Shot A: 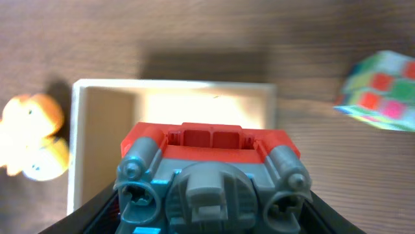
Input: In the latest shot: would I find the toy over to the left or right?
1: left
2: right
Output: 1
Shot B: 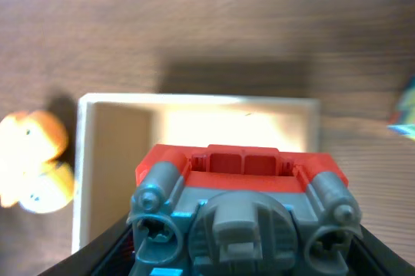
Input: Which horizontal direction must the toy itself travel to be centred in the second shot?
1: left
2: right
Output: 2
